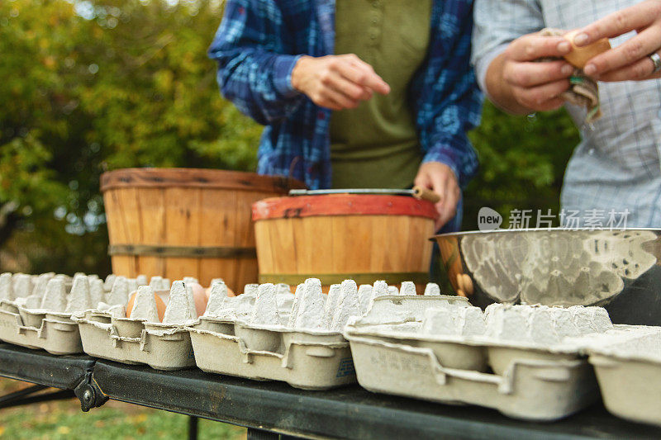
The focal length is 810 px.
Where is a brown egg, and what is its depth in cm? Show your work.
Position in the image: (584, 51)
Opposite edges: (564, 55), (610, 46)
Span in the image = sqrt((610 - 564)**2 + (55 - 46)**2) = 47 px
Physical span ~ 5.7 cm
Depth = focal length * physical span / span in the image = 810 * 5.7 / 47 = 98.2 cm
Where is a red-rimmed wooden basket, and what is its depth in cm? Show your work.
Position in the image: (185, 221)
Opposite edges: (107, 221), (304, 186)
Span in the image = sqrt((304 - 107)**2 + (221 - 186)**2) = 200 px
Physical span ~ 31.2 cm
Depth = focal length * physical span / span in the image = 810 * 31.2 / 200 = 126.4 cm
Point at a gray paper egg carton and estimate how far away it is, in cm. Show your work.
Position in the image: (470, 364)
Opposite edges: (351, 349), (594, 381)
Span in the image = sqrt((594 - 351)**2 + (381 - 349)**2) = 245 px
Physical span ~ 20.8 cm
Depth = focal length * physical span / span in the image = 810 * 20.8 / 245 = 68.8 cm
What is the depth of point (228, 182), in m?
1.256
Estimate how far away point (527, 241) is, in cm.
84.8
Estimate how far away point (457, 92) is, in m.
1.365
